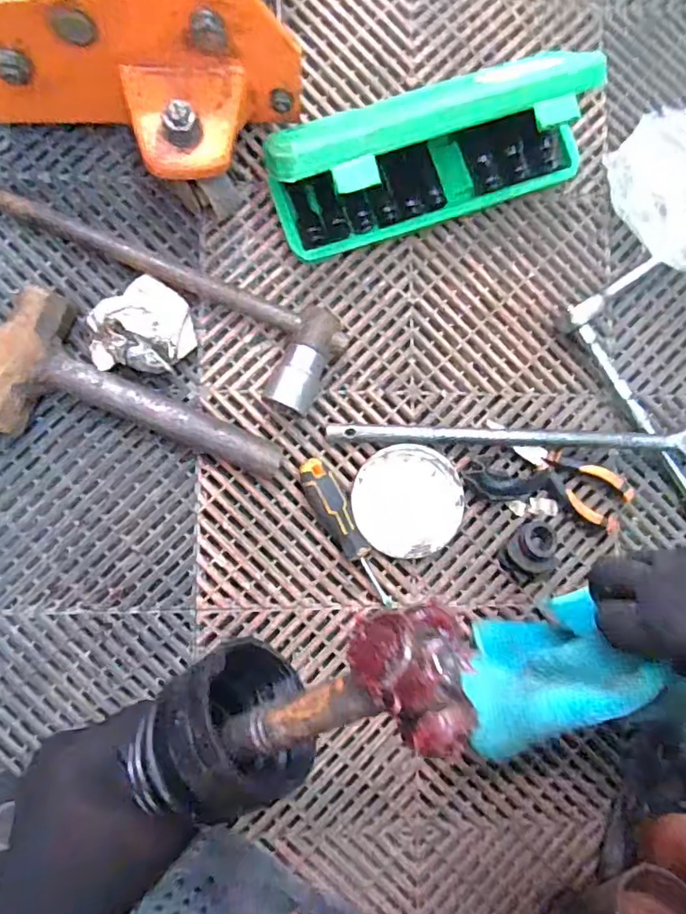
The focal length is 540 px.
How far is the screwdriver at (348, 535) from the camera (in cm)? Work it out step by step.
Edge pixels: (310, 458), (384, 605)
Real size across the line of sight ≈ 15.0 cm
Size in pixels = √((384 - 310)² + (605 - 458)²) = 165 px
Depth = focal length · real size / size in pixels = 540 · 15.0 / 165 = 49.1 cm
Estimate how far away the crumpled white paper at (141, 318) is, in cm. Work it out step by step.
Edge pixels: (85, 323), (193, 323)
Real size across the line of sight ≈ 9.4 cm
Size in pixels = 193 - 85 = 108 px
Depth = focal length · real size / size in pixels = 540 · 9.4 / 108 = 47.0 cm
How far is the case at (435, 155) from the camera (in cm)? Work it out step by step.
Edge pixels: (267, 183), (606, 81)
Real size across the line of sight ≈ 31.4 cm
Size in pixels = √((606 - 267)² + (183 - 81)²) = 354 px
Depth = focal length · real size / size in pixels = 540 · 31.4 / 354 = 47.9 cm
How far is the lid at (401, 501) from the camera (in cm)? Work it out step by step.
Edge pixels: (351, 501), (465, 501)
Real size across the line of sight ≈ 10.8 cm
Size in pixels = 465 - 351 = 114 px
Depth = focal length · real size / size in pixels = 540 · 10.8 / 114 = 51.2 cm
